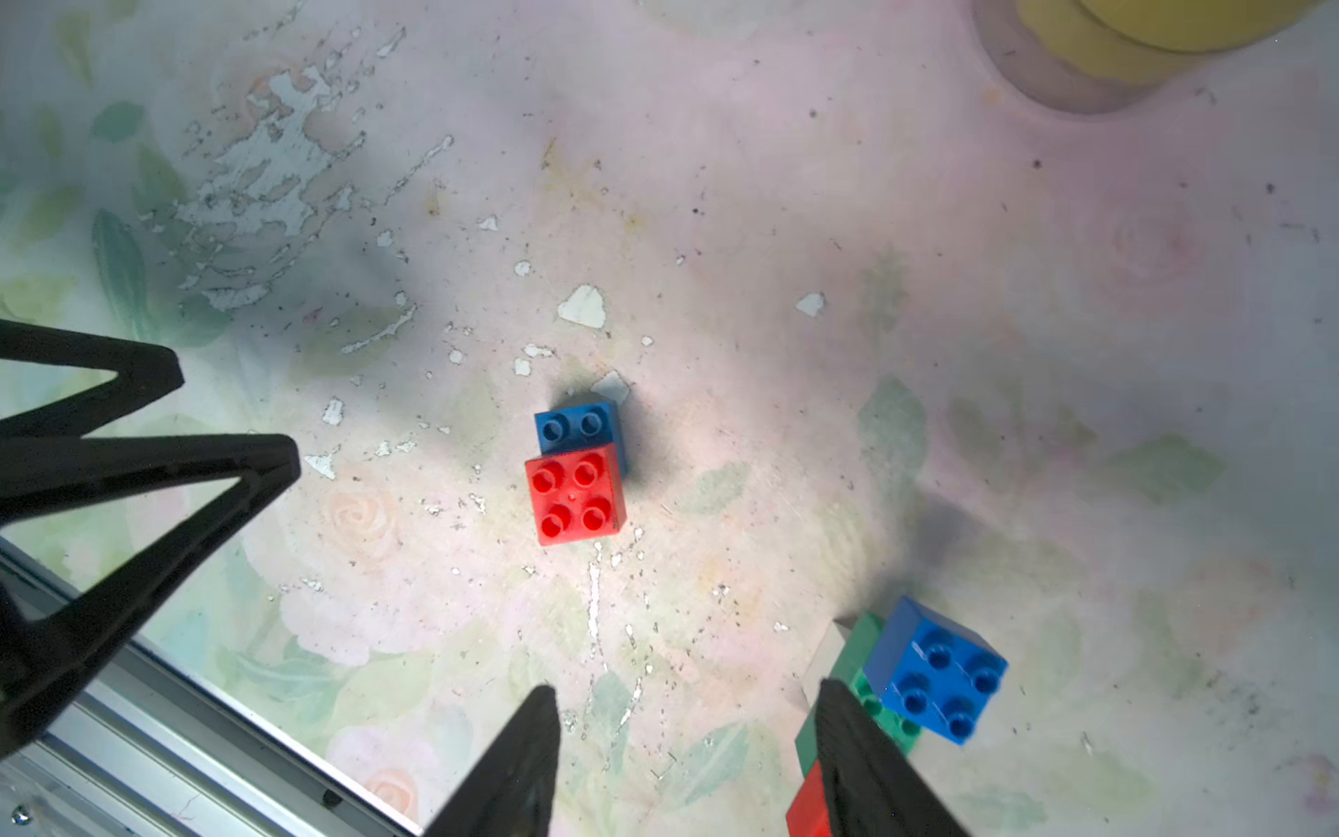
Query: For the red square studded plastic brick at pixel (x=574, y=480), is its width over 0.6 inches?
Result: Yes
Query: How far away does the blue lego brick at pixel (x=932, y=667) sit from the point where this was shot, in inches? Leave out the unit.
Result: 6.0
